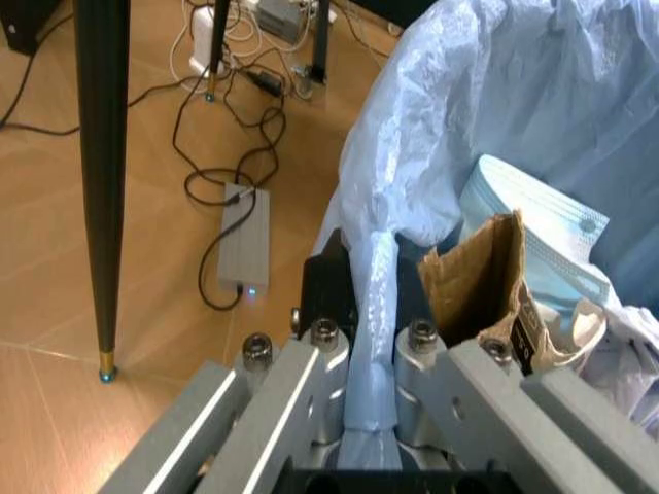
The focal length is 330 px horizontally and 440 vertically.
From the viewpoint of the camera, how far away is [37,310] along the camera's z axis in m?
0.703

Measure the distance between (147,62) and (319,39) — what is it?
0.632 metres

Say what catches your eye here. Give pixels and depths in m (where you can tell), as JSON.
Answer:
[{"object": "black table leg", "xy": [104, 175], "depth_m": 0.404}, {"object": "brown cardboard box", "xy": [479, 283]}]

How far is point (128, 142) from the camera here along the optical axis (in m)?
0.958

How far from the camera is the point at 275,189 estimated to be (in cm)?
106.2

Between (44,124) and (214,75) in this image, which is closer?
(44,124)

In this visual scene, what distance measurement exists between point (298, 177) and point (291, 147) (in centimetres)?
10.3

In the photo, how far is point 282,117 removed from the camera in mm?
1222

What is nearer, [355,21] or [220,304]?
[220,304]

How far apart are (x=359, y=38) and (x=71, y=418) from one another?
1619mm

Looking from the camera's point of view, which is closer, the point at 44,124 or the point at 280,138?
the point at 44,124

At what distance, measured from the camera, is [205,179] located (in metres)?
0.992

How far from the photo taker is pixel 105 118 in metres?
0.364

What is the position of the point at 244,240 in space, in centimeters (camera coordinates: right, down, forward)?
(-22.4, -2.1, 90.7)

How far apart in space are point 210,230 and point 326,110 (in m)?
0.644

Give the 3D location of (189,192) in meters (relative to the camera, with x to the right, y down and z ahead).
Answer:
(-0.393, -0.125, 0.953)

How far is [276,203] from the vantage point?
103.8 cm

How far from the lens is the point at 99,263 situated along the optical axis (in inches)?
19.28
